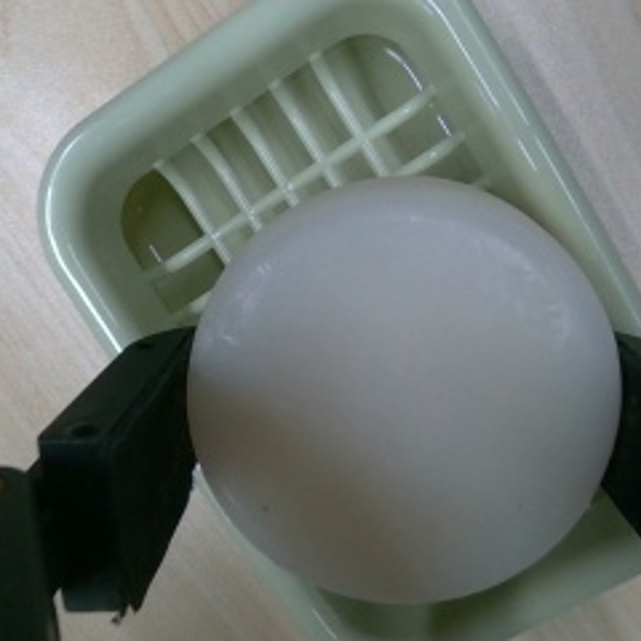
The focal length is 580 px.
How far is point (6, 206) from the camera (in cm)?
13.4
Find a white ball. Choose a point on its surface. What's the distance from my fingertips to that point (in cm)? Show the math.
Where the fingertips would meet: pixel (381, 354), depth ≈ 11.2 cm
White ball: pixel (404, 380), depth ≈ 7.5 cm
Forward = object depth − fingertip depth = 7.5 − 11.2 = -3.7 cm
Right of the fingertips ≈ 0.0 cm
Down from the fingertips ≈ 0.1 cm
Distance = √(forward² + right² + down²) = √((-3.7)² + 0.0² + 0.1²) = 3.7 cm
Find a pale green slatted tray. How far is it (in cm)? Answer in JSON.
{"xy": [329, 92], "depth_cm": 11.5}
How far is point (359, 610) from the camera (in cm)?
11.7
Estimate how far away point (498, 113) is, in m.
0.091
